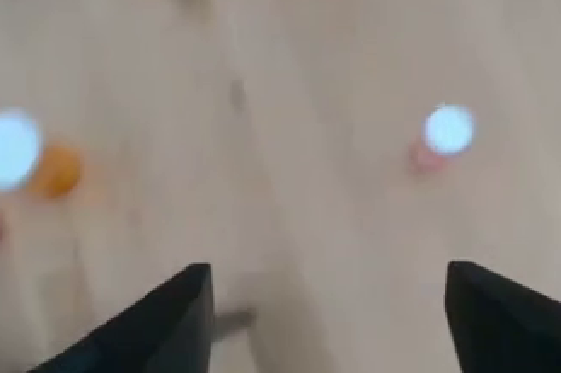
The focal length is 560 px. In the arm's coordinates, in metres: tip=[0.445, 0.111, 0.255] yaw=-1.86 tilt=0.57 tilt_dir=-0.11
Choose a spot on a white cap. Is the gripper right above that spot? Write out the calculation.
White cap: at (2, 154)
Spot straight below the gripper: (346, 304)
Error right in the image ≈ -0.202 m
Error up in the image ≈ 0.088 m
Image right, in the arm's axes = (cos(yaw), sin(yaw)) = (cos(-1.86), sin(-1.86)) = (-0.285, -0.958)
Image up, in the arm's axes = (-sin(yaw), cos(yaw)) = (0.958, -0.285)
Move = error right · image right + error up · image up = -0.202 · (-0.285, -0.958) + 0.088 · (0.958, -0.285) = (0.142, 0.168) m
Goal = tip + move = (0.445, 0.111) + (0.142, 0.168) = (0.587, 0.279) m
Distance to move = √(0.142² + 0.168²) = 0.220 m
Lined up (within 0.02 m)? 0.220 ≥ 0.02, so no
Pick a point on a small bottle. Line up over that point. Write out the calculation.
Small bottle: at (445, 138)
Spot straight below the gripper: (346, 304)
Error right in the image ≈ 0.058 m
Error up in the image ≈ 0.091 m
Image right, in the arm's axes = (cos(yaw), sin(yaw)) = (cos(-1.86), sin(-1.86)) = (-0.285, -0.958)
Image up, in the arm's axes = (-sin(yaw), cos(yaw)) = (0.958, -0.285)
Move = error right · image right + error up · image up = 0.058 · (-0.285, -0.958) + 0.091 · (0.958, -0.285) = (0.071, -0.081) m
Goal = tip + move = (0.445, 0.111) + (0.071, -0.081) = (0.516, 0.030) m
Distance to move = √(0.071² + (-0.081)²) = 0.108 m
Already lined up (within 0.02 m)? 0.108 ≥ 0.02, so no
